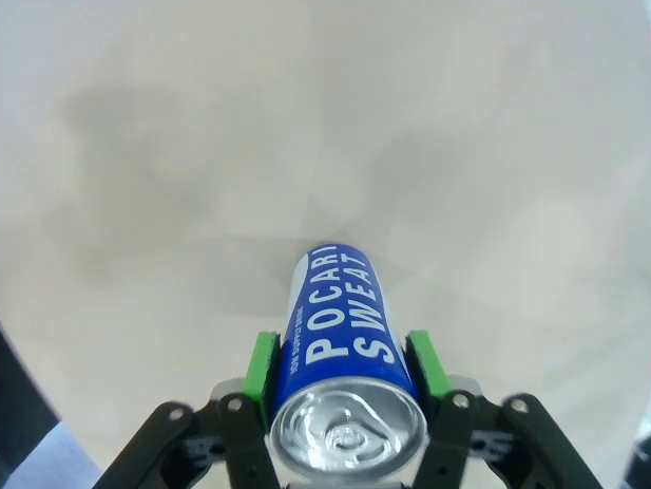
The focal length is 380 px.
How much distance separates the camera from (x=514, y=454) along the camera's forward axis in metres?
0.087

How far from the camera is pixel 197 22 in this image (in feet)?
0.598

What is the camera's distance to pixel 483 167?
0.214 metres

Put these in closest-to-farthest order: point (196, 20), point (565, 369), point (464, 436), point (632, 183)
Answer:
point (464, 436) → point (196, 20) → point (632, 183) → point (565, 369)

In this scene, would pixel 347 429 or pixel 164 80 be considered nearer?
pixel 347 429

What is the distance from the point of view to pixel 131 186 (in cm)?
21.0

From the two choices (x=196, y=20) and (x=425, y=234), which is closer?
(x=196, y=20)

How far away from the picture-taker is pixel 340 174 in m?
0.213

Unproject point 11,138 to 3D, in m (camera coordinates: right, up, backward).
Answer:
(-0.218, 0.074, -0.194)

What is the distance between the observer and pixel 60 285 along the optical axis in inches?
9.01

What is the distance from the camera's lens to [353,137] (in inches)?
8.16

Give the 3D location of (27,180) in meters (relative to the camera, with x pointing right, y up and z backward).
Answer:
(-0.204, 0.045, -0.204)

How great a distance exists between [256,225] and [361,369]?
0.135 metres

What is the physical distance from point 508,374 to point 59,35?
402 millimetres

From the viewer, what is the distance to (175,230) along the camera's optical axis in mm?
220

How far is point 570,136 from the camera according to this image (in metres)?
0.209

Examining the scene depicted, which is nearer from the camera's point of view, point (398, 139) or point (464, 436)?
point (464, 436)

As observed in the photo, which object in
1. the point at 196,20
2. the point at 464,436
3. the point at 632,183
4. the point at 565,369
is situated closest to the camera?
the point at 464,436

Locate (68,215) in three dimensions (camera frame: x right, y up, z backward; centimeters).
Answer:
(-17.0, 2.0, -21.3)

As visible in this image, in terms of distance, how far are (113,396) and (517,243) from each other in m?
0.325

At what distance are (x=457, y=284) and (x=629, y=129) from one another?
17.8 centimetres

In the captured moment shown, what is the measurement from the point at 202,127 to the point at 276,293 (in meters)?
0.109

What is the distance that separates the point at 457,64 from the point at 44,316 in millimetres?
336
